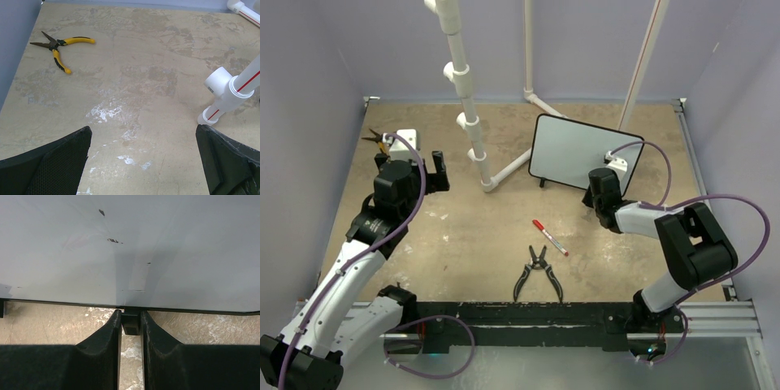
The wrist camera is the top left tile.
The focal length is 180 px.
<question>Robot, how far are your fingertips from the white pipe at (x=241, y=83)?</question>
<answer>13.1 cm.</answer>
